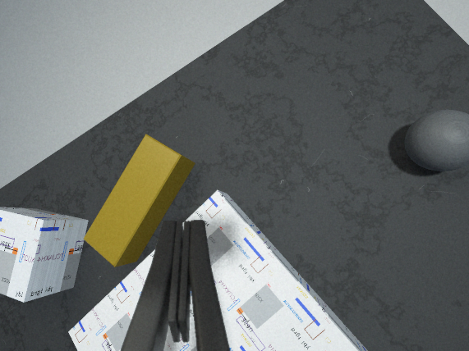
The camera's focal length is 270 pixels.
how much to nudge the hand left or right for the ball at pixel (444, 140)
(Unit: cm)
16.3 cm right.

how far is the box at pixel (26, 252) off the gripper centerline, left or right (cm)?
14.9 cm left.

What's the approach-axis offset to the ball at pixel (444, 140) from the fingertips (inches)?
2.8 in.

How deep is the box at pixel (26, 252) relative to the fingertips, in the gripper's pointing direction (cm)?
6.9 cm.

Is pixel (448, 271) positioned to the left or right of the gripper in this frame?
Right.

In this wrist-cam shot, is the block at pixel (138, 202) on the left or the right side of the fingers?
Left.

